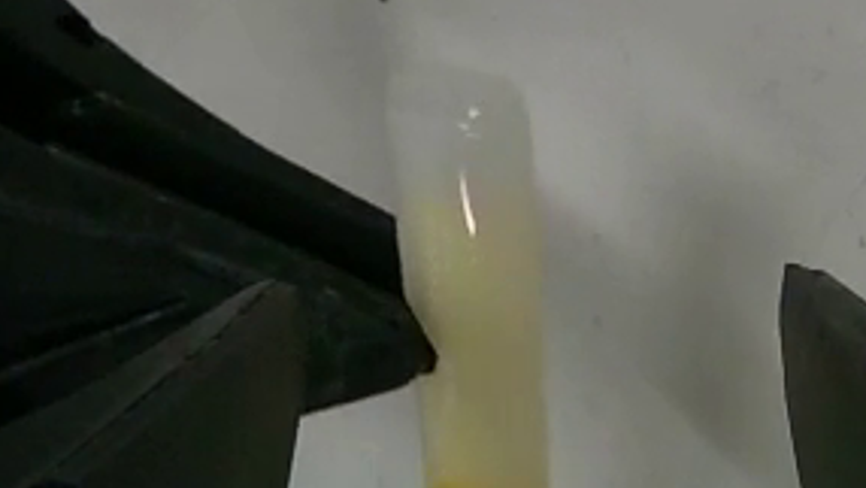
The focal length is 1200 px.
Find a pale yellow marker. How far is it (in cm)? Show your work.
Location: (461, 128)
Endpoints: (430, 374), (539, 366)
Size in pixels = √((539 - 430)² + (374 - 366)²) = 109 px
Real size ≈ 1.8 cm
Depth = focal length × real size / size in pixels = 1200 × 1.8 / 109 = 19.8 cm
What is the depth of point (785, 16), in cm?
25.6
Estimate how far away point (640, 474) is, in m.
0.28
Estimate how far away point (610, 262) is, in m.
0.29
